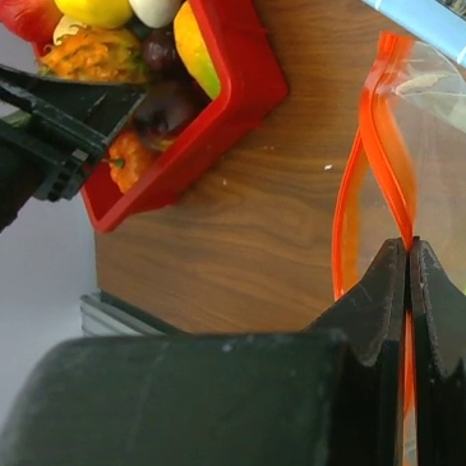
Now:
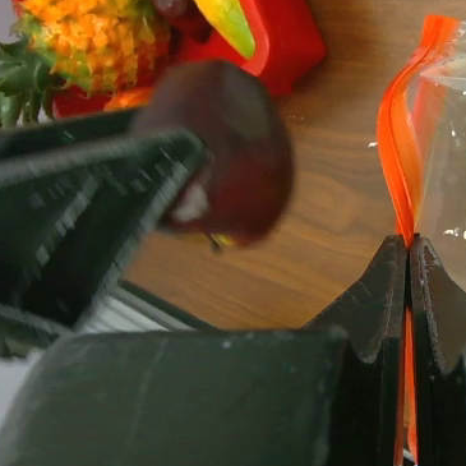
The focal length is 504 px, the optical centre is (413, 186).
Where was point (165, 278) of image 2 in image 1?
[164, 301]
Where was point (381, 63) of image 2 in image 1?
[331, 97]
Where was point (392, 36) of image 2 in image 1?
[339, 74]
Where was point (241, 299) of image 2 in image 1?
[227, 314]
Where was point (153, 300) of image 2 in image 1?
[155, 322]
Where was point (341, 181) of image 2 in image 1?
[304, 201]
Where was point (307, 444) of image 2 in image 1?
on the gripper
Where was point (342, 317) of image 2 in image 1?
on the gripper
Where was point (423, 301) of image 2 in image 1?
on the gripper
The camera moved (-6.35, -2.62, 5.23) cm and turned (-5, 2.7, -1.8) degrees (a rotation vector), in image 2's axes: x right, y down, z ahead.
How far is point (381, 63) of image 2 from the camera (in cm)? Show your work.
Match in image 1: (331, 97)
Lens distortion: small
Without the rotation = (331, 97) rotated by (5, -2.7, 1.8) degrees = (308, 47)
Shift in x = 308 - 381 = -73 px
Pixels from centre = 308 - 413 = -105 px
Depth = (focal length · move right - pixels from centre · move ahead) / shift = (504 · (-6.35) - (-105) · 5.23) / (-73) = (-3200.4 - (-549.15)) / (-73) = -2651.25 / (-73) = 36.3 cm
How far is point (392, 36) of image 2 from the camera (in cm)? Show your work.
Match in image 1: (339, 74)
Lens distortion: small
Without the rotation = (339, 74) rotated by (5, -2.7, 1.8) degrees = (317, 23)
Shift in x = 317 - 392 = -75 px
Pixels from centre = 317 - 413 = -96 px
Depth = (focal length · move right - pixels from centre · move ahead) / shift = (504 · (-6.35) - (-96) · 5.23) / (-75) = (-3200.4 - (-502.08)) / (-75) = -2698.32 / (-75) = 36.0 cm
